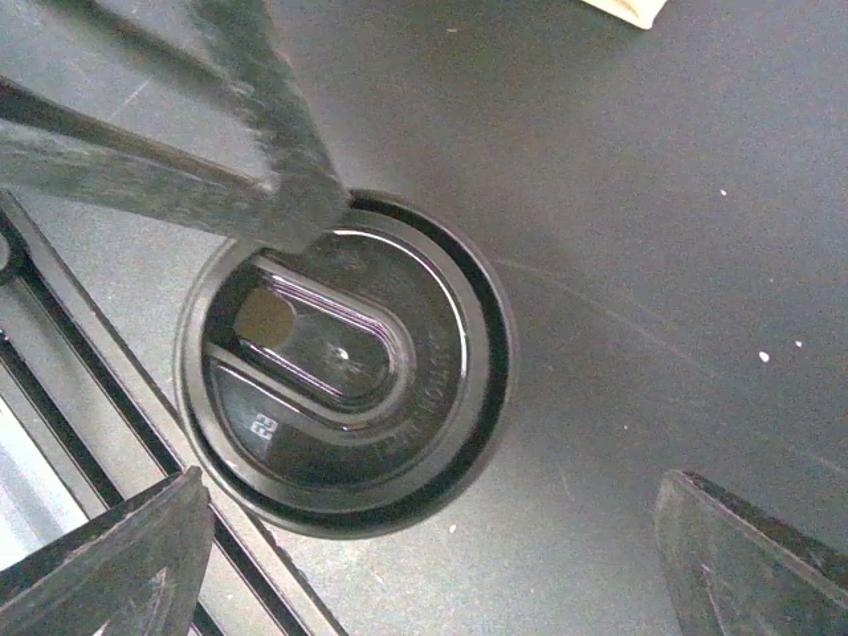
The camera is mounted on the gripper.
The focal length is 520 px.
Q1. Please say if the black sip lid at (342, 382) is on the left or right of the tool.
(A) left (B) right
A1. A

Q2. if the hand moves 8 centimeters straight ahead, does it still fall short of the black sip lid at (342, 382)
(A) No (B) Yes
A2. A

